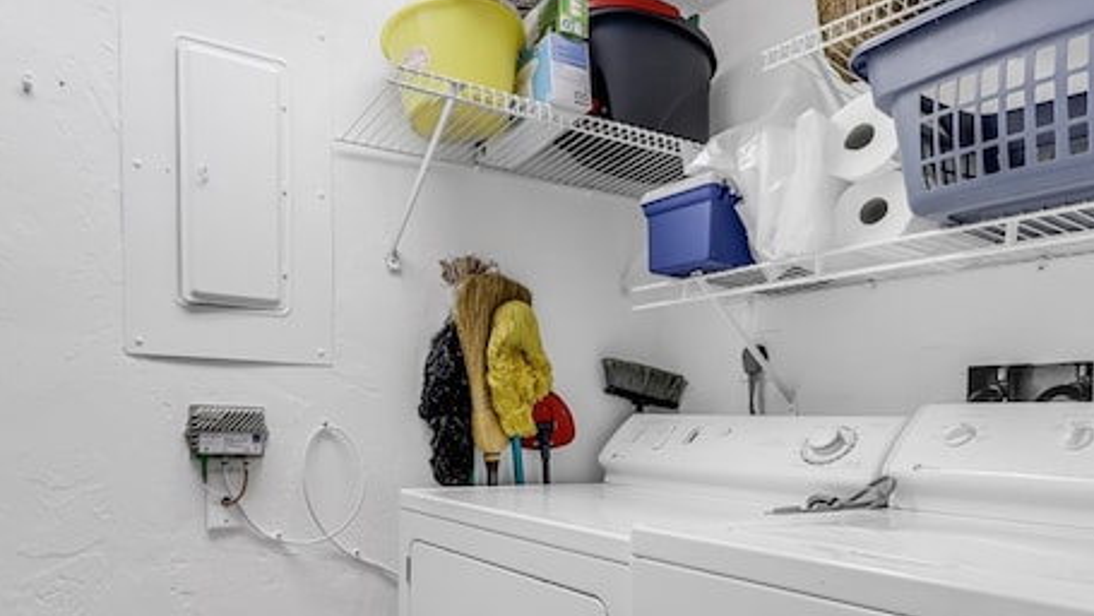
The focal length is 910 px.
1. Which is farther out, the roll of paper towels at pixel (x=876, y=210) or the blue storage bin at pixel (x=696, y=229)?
blue storage bin
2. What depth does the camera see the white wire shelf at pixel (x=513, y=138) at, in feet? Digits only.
6
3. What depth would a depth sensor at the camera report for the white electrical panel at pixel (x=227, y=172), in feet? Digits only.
6
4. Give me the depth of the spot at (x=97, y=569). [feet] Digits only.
6
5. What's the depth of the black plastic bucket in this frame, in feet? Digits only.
6
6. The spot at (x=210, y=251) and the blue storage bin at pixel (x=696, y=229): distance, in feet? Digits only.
3
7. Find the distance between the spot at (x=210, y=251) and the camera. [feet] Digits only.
6
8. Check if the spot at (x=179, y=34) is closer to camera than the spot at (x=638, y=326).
Yes
